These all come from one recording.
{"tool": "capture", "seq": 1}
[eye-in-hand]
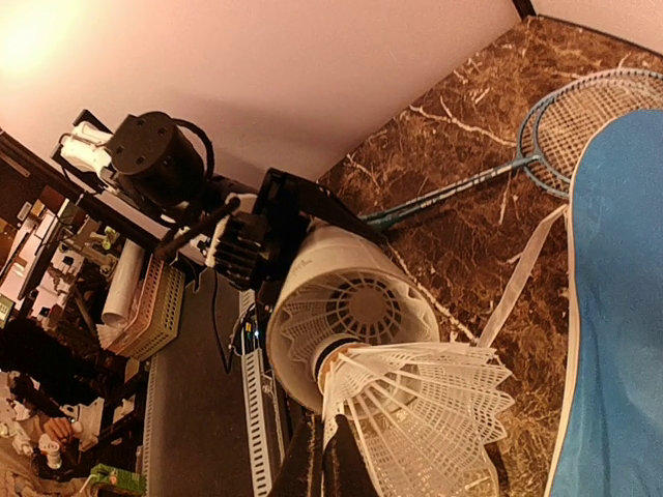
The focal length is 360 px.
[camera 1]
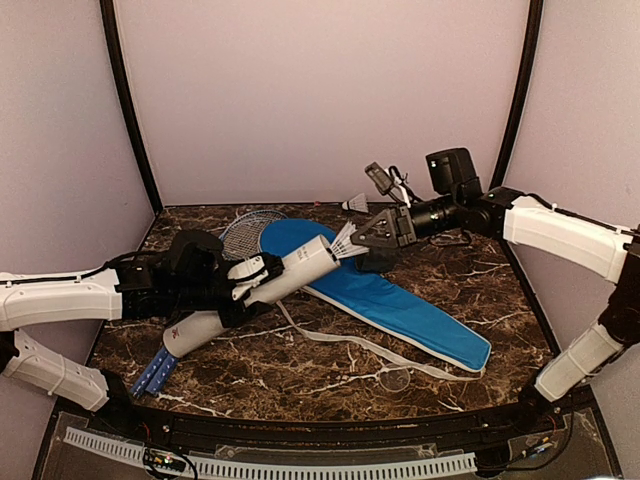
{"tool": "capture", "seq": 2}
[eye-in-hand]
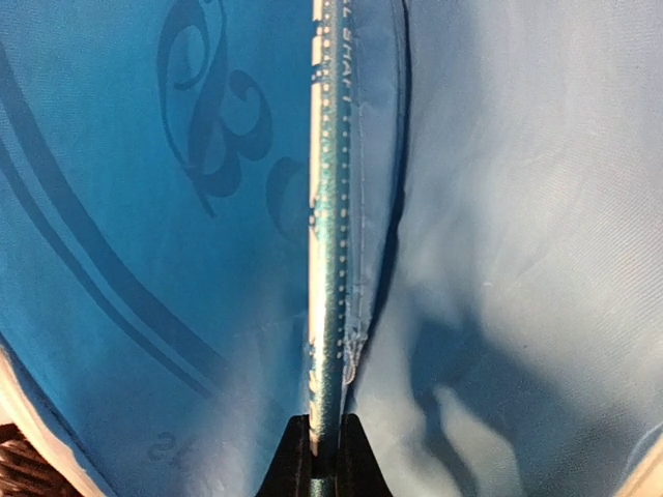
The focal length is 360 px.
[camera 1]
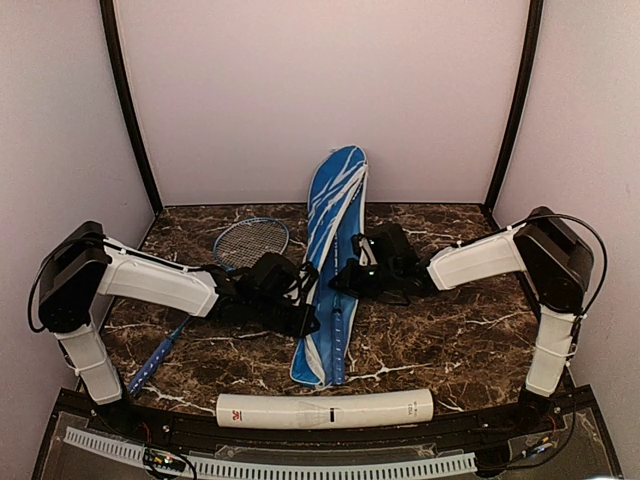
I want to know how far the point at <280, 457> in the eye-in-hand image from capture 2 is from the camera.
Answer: About 7.0 centimetres
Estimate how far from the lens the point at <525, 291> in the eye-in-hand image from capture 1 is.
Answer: About 32.8 centimetres
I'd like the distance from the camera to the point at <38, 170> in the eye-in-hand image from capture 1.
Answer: About 59.8 centimetres
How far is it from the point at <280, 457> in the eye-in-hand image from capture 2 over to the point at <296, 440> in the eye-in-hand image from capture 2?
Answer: About 0.7 centimetres
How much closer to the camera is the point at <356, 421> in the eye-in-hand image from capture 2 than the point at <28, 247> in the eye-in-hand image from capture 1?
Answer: 295.2 centimetres
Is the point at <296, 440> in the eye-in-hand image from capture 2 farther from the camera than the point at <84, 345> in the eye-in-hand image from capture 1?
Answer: Nope
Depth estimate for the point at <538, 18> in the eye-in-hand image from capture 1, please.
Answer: About 51.9 centimetres
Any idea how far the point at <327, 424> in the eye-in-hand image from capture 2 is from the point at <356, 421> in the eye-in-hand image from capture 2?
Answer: About 1.7 centimetres
